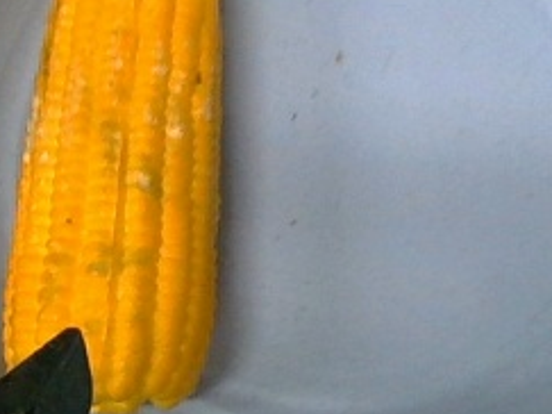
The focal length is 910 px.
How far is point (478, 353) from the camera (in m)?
0.24
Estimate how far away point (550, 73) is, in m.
0.27
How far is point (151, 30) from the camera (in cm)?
23.8
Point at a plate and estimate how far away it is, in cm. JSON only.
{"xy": [494, 117], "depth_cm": 26.8}
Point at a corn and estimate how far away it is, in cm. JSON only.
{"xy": [114, 262], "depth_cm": 21.3}
